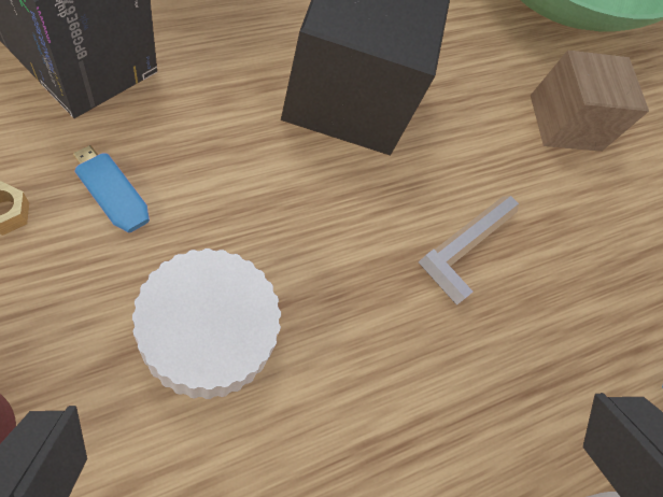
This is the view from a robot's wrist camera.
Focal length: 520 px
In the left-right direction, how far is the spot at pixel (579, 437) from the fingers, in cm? right 10.1 centimetres
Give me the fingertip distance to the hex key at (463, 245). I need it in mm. 131 millimetres
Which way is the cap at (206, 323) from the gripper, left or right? left
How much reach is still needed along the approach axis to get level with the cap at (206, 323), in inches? 2.7 inches
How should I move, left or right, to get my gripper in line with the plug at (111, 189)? left
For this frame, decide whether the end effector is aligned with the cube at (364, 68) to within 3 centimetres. no
